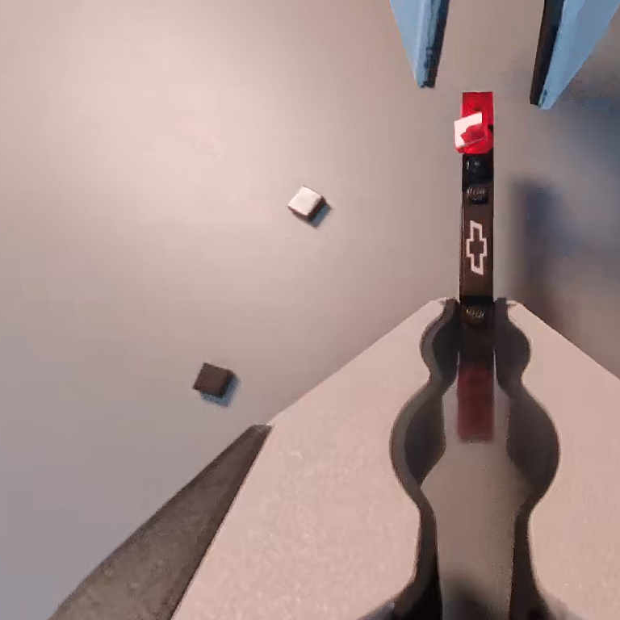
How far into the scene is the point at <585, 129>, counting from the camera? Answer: ~17.6 cm
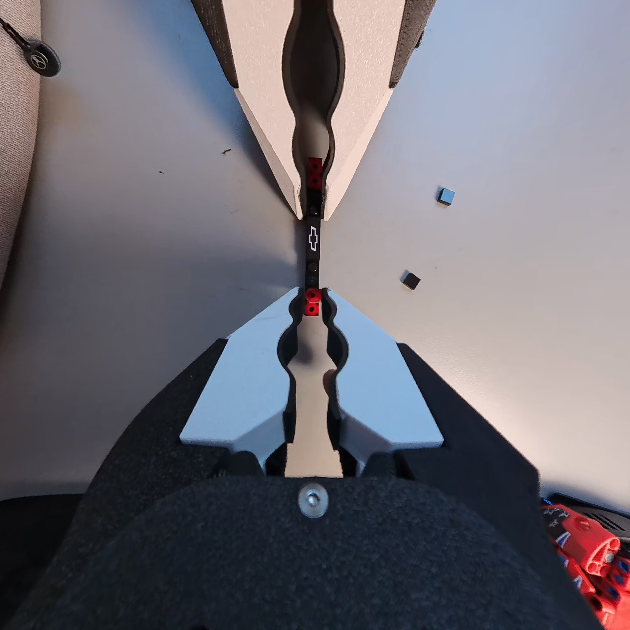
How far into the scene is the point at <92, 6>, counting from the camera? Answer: ~13.9 cm
